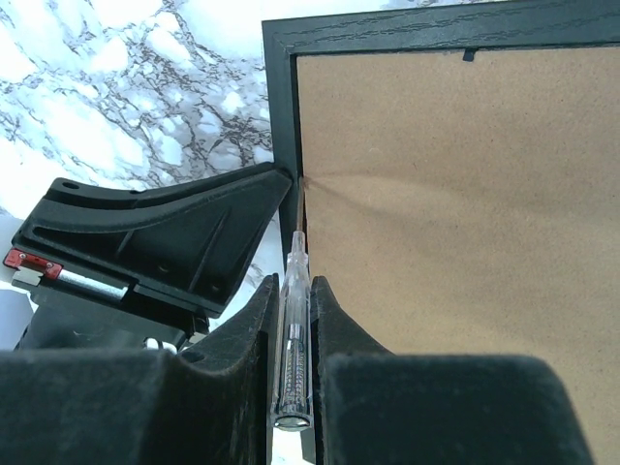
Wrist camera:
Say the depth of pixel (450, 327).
21.4 cm

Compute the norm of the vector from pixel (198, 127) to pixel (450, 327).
20.0 cm

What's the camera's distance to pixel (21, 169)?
37.1 cm

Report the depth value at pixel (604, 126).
14.5 cm

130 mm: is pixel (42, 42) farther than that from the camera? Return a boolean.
true

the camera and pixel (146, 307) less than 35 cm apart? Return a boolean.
true

